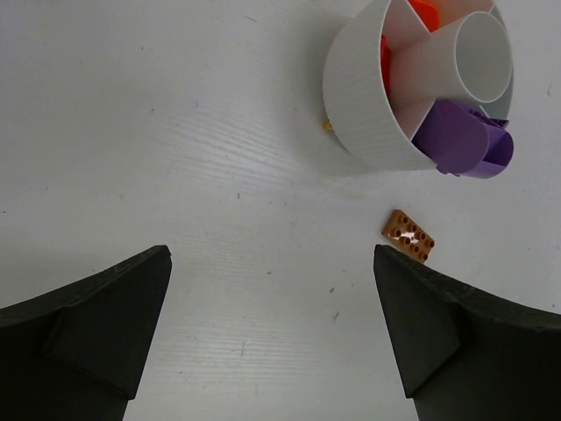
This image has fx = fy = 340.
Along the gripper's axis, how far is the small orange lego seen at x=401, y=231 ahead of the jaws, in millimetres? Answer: 128 mm
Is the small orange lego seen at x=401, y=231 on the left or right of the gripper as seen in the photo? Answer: Right
